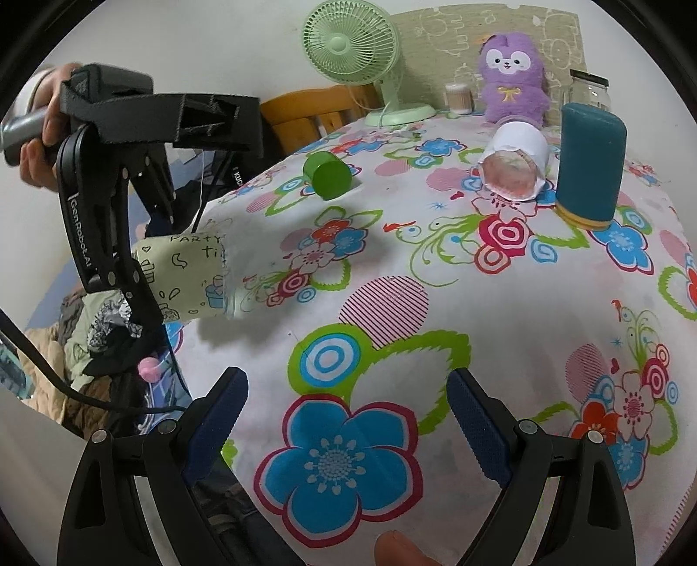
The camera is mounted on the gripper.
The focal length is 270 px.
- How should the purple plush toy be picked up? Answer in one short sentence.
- Grip it gently around its soft body and lift it straight up.
- Assess if the surface at (424,474) is at a larger distance from the camera than the green cup at (329,173). Yes or no?
- No.
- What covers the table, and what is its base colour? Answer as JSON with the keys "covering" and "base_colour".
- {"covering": "tablecloth", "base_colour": "white"}
- What's the 3D distance the surface at (427,441) to the surface at (424,474)?
- roughly 1.8 cm
- Say how far the green cup at (329,173) is from the white cup at (514,167).
- It's about 19.8 cm.
- Can you tell me which is farther away, the white cup at (514,167) or the surface at (318,374)?
- I think the white cup at (514,167).
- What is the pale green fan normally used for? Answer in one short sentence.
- It is used to blow air around to keep people cool.
